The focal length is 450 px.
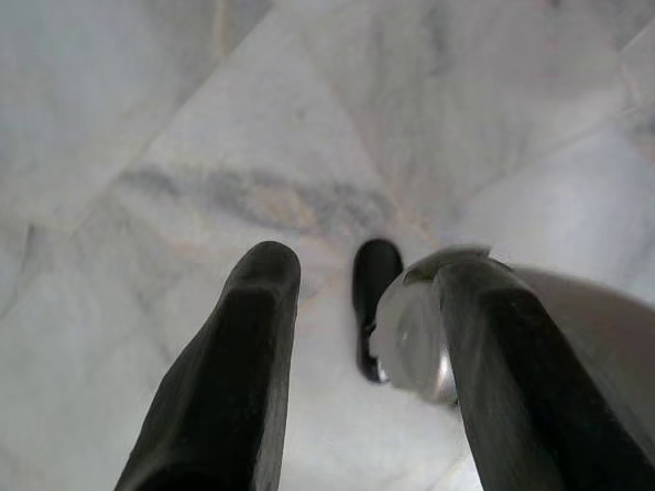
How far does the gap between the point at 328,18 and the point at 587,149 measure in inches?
15.80

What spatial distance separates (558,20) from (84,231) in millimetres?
724

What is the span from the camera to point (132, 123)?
63.2 centimetres

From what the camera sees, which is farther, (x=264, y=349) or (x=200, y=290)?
(x=200, y=290)

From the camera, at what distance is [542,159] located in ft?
2.012

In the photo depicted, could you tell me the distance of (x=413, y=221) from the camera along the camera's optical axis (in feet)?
2.024

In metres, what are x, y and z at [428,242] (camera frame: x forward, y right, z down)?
(0.617, 0.139, -0.004)

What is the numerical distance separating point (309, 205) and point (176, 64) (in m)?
0.270

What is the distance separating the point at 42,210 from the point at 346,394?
500mm

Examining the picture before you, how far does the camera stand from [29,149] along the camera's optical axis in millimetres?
638

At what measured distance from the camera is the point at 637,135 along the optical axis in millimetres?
610

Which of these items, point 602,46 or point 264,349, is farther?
point 602,46

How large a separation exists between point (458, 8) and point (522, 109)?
165 mm

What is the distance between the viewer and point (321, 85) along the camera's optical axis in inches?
24.31

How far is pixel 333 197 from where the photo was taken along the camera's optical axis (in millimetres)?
619

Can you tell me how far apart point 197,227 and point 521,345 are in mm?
605

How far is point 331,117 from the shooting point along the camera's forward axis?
24.33 inches

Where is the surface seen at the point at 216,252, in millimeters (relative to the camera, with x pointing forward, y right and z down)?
(630, -155, 10)

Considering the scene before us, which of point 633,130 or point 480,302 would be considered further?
point 633,130

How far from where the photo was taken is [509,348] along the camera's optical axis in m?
0.066

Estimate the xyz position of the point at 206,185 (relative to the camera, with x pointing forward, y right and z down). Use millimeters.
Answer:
(628, -169, -84)
